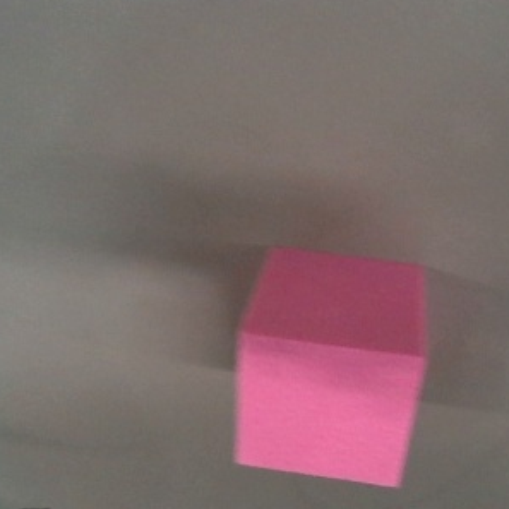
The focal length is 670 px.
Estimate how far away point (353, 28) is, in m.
0.201
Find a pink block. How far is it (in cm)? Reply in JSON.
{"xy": [333, 328], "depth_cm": 21.3}
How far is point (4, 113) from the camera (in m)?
0.239
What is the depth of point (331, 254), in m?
0.254
